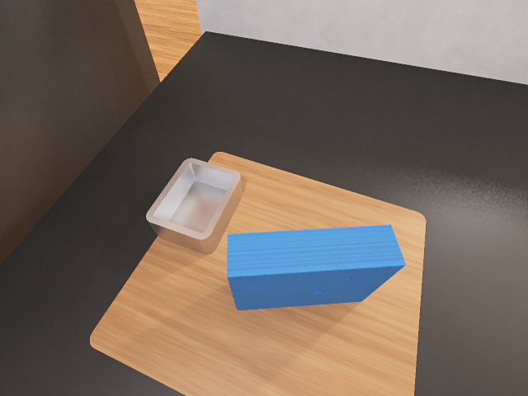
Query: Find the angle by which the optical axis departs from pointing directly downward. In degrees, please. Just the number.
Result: 34
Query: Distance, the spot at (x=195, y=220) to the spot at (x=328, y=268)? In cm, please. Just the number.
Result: 19.7
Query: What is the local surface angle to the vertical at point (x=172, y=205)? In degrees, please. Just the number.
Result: 0
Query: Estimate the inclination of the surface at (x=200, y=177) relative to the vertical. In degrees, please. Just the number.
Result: 1
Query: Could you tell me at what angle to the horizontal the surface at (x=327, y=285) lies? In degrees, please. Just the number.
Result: 90
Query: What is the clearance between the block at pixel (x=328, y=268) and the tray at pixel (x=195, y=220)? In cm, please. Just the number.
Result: 4.2
